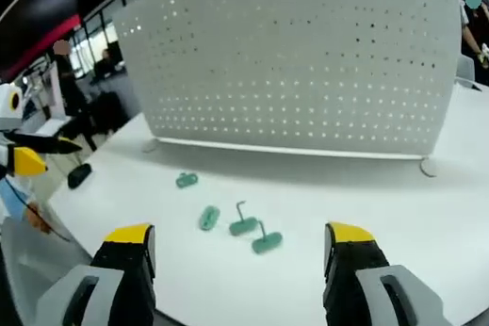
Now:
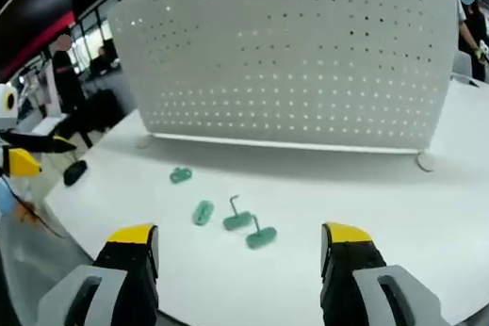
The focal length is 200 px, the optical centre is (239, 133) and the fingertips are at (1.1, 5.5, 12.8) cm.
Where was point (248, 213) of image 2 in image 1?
[254, 219]
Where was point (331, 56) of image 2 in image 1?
[336, 62]
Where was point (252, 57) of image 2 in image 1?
[257, 62]
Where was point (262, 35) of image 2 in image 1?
[267, 41]
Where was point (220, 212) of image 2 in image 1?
[227, 217]
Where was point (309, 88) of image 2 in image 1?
[315, 94]
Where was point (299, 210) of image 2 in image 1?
[304, 215]
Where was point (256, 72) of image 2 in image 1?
[262, 77]
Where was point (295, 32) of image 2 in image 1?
[300, 38]
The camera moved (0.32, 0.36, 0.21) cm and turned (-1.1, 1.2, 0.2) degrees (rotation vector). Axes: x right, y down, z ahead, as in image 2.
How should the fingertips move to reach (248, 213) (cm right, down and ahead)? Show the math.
Same point in image 1: (254, 219)
Lens distortion: small
With the camera's turn undone = (254, 219) rotated by (1.1, -1.2, -0.2) degrees = (250, 214)
Shift in x = 250 - 248 = 2 px, too small to triangulate
Depth by eye: about 28.8 cm
Right of the camera: about 1.5 cm
Down from the camera: about 12.3 cm
Offset = (right, down, depth) - fingertips = (1.5, 12.3, 28.8) - (1.1, 5.5, 12.8) = (0.4, 6.8, 16.0) cm
If I closed now, would that point be between the fingertips? no
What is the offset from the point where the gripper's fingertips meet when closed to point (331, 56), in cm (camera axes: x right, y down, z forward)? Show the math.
Same point in image 1: (336, 62)
Lens distortion: too large to triangulate
Depth by eye: about 27.5 cm
Right of the camera: about 14.5 cm
Down from the camera: about -12.2 cm
Offset = (right, down, depth) - fingertips = (14.5, -12.2, 27.5) - (1.1, 5.5, 12.8) = (13.4, -17.7, 14.7) cm
If I closed now, would that point be between the fingertips? no
